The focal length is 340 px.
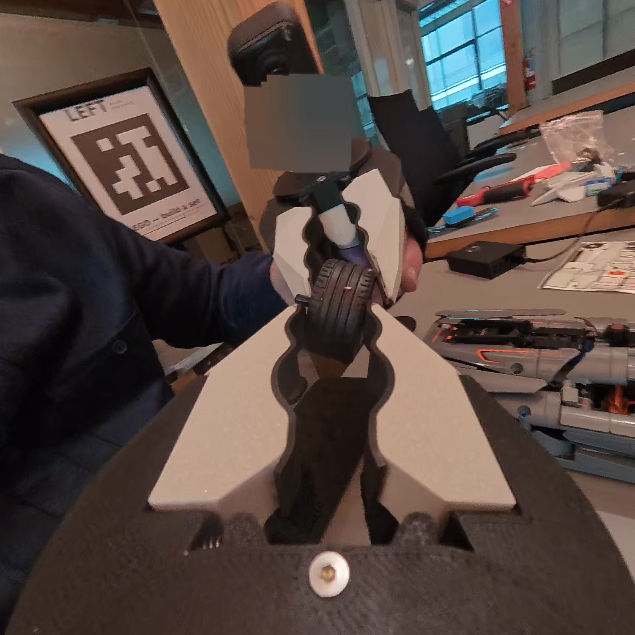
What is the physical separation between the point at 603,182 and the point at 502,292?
296 mm

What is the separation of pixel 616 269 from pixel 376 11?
5.164m

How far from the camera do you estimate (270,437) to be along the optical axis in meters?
0.074

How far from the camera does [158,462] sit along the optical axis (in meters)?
0.069

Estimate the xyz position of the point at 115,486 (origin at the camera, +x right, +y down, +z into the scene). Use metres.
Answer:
(-0.038, 0.033, 0.065)

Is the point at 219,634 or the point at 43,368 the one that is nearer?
the point at 219,634

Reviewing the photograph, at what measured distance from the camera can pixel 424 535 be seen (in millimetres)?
54

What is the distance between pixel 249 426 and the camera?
0.077 m

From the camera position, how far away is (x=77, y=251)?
1.114 feet

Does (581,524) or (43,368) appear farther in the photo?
(43,368)

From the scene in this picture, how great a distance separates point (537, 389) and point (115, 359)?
1.185ft

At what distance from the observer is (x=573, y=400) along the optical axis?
0.204 m

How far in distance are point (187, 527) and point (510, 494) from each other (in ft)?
0.193

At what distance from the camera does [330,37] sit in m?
4.001

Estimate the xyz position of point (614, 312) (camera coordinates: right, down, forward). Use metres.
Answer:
(0.310, -0.003, 0.340)

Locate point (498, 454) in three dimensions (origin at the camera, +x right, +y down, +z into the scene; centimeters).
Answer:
(3.8, 2.9, 6.8)

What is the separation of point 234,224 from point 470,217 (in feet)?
8.203

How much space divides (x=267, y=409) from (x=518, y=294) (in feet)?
1.506

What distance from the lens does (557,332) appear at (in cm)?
24.0

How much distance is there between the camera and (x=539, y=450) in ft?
0.226
